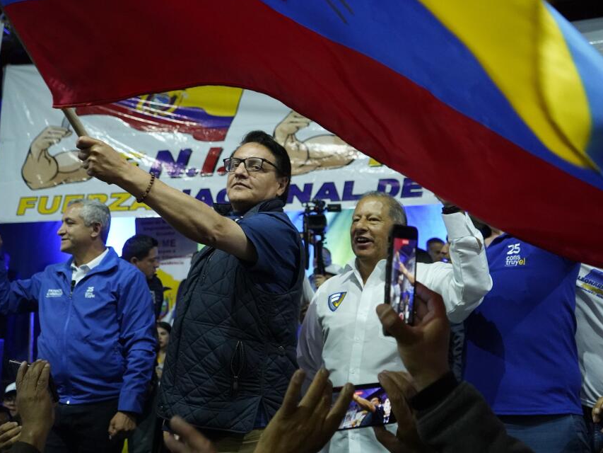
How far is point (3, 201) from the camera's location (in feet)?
24.0

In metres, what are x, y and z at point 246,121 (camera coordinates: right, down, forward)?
(-0.52, -0.99, 7.01)

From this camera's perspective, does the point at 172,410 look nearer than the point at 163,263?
Yes

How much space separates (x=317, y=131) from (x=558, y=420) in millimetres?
4283

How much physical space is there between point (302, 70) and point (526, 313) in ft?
5.11

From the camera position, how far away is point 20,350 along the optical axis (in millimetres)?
8177

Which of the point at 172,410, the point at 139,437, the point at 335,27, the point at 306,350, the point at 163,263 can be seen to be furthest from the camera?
the point at 163,263

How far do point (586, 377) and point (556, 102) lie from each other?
8.21ft

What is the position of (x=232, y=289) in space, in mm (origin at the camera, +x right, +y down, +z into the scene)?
(-251, 227, 2709)

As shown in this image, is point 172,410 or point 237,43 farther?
point 172,410

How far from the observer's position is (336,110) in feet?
6.83

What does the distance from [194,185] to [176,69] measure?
15.7ft

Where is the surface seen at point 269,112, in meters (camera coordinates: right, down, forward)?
(-0.30, -1.07, 7.00)

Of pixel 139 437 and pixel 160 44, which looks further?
pixel 139 437

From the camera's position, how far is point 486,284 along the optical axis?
9.81 feet

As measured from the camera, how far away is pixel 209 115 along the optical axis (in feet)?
23.4

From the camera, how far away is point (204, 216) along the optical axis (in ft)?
7.65

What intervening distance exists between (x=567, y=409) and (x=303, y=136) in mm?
4308

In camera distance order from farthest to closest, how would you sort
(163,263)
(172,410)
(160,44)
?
1. (163,263)
2. (172,410)
3. (160,44)

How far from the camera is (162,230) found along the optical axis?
27.6 ft

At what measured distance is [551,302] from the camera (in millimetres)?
3063

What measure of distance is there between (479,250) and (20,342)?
6.57m

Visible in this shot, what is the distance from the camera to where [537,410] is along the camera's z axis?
295 centimetres
